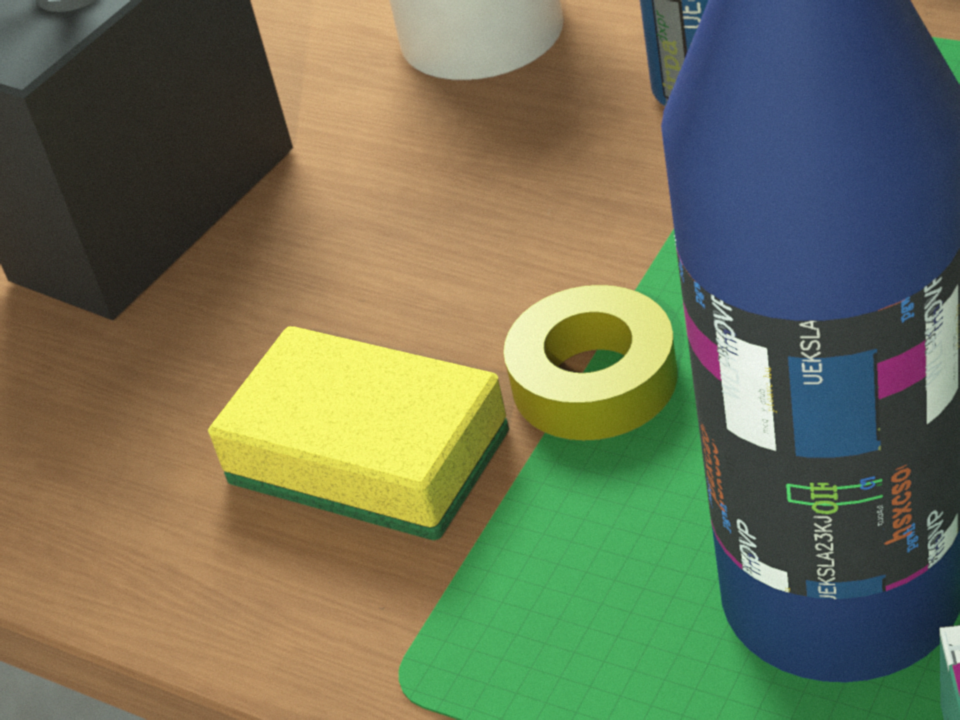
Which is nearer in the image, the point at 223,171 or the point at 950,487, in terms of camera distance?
the point at 950,487

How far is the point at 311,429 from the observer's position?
669 millimetres

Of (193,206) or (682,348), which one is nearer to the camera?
(682,348)

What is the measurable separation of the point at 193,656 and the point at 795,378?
9.54 inches

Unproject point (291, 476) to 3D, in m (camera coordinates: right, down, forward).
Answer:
(-0.065, 0.040, 0.673)

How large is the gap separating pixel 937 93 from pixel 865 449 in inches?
4.04

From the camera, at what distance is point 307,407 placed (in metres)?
0.68

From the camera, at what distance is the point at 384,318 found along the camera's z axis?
749 millimetres

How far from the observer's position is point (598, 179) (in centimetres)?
78.9

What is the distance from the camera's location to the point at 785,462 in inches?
20.78

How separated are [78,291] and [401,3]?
0.19m

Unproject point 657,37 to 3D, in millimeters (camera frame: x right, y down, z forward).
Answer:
(72, -130, 782)

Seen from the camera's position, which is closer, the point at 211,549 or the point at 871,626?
the point at 871,626

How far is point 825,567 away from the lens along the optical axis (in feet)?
1.82

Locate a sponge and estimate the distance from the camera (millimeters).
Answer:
[361, 431], 664 millimeters

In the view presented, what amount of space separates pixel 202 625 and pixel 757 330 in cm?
24.4

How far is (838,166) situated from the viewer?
1.508ft

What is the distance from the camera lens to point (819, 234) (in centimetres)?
46.9
